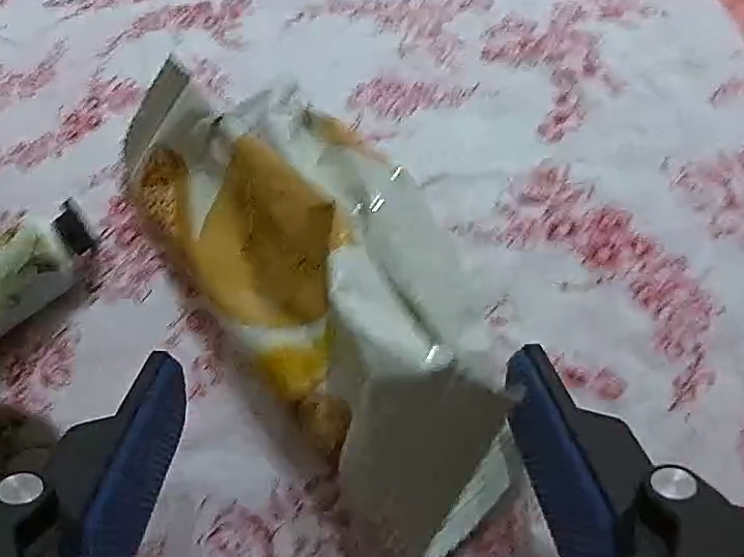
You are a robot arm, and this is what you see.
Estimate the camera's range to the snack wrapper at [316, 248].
The snack wrapper at [316, 248] sits about 13.3 centimetres away.
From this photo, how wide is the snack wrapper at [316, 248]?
Approximately 5.0 centimetres.
